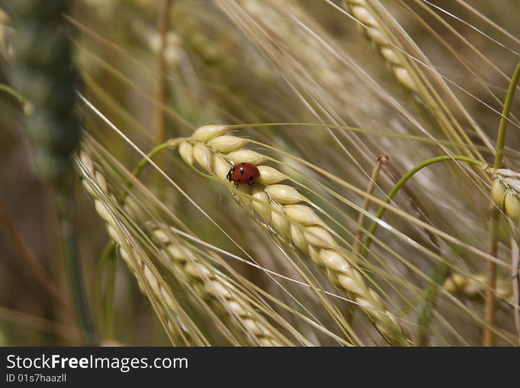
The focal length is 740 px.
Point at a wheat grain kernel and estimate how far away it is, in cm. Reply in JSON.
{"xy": [227, 143], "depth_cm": 16.0}
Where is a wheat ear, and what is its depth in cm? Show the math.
Pixel: (290, 219)
Edge pixels: (198, 129), (409, 339)
Size in pixels = sqrt((409 - 198)^2 + (339 - 129)^2) = 298 px
Real size: about 6.2 cm
Depth = focal length * real size / size in pixels = 740 * 6.2 / 298 = 15.4 cm
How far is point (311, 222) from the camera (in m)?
0.152
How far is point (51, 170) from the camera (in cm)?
13.0
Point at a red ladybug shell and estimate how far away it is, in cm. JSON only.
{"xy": [243, 173], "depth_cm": 16.2}
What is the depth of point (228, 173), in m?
0.159
